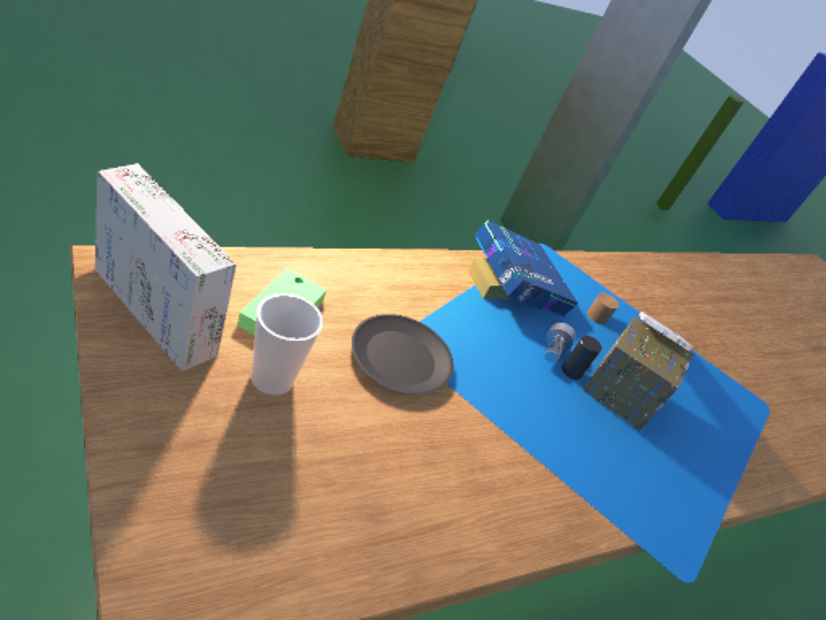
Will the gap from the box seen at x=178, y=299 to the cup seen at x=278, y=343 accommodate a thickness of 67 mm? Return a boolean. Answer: False
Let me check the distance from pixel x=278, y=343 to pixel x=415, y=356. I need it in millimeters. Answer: 228
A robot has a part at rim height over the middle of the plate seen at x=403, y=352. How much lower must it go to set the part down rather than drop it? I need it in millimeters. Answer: 9
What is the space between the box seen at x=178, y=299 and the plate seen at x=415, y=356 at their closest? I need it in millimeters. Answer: 156
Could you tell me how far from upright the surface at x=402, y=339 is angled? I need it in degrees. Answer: 89
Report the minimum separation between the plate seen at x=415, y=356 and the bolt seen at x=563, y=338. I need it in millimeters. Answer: 141
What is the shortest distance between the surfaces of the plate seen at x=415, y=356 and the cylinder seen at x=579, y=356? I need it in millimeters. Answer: 172
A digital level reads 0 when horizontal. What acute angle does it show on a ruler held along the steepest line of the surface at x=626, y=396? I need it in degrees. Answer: 90
